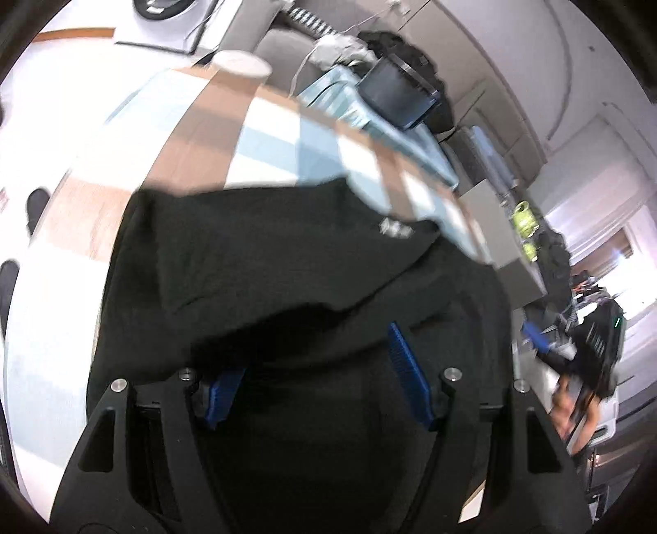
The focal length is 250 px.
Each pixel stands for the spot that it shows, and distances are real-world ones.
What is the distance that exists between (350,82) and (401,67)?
1.018 feet

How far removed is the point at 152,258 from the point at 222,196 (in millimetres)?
76

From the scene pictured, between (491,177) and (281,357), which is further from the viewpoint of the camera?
(491,177)

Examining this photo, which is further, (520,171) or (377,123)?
(520,171)

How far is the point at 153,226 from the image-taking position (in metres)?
0.142

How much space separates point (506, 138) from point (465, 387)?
3.676m

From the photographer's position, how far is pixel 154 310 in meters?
0.120

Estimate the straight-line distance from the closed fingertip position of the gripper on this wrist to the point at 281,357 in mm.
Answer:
34

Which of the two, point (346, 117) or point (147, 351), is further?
point (346, 117)

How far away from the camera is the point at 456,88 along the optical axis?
193.1 cm

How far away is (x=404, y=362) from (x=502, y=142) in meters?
3.653

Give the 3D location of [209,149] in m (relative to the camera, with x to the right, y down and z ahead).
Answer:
(-0.107, -0.109, 0.216)

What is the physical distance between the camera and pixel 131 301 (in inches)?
4.57

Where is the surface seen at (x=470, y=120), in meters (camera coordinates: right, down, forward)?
(1.766, -1.616, 2.199)

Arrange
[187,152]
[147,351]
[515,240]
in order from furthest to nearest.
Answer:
1. [515,240]
2. [187,152]
3. [147,351]

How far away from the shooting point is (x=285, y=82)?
118.6 cm

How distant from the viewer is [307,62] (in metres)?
1.125

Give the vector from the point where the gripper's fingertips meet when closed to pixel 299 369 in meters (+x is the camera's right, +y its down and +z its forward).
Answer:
(-0.012, 0.035, 0.020)

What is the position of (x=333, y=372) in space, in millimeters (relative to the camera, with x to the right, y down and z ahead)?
(10, 77, 162)

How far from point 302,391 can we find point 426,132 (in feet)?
5.393

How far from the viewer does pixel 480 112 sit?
2.092m

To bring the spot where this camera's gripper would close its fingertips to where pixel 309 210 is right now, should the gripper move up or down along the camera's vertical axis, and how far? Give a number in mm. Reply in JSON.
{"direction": "up", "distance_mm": 80}

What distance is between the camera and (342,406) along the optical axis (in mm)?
150

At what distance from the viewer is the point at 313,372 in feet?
0.509

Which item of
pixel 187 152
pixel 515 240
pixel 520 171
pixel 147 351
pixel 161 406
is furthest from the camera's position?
pixel 520 171

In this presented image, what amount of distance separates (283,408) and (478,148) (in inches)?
114.59

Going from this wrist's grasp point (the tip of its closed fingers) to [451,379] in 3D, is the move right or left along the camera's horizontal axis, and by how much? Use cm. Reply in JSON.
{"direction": "right", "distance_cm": 4.4}
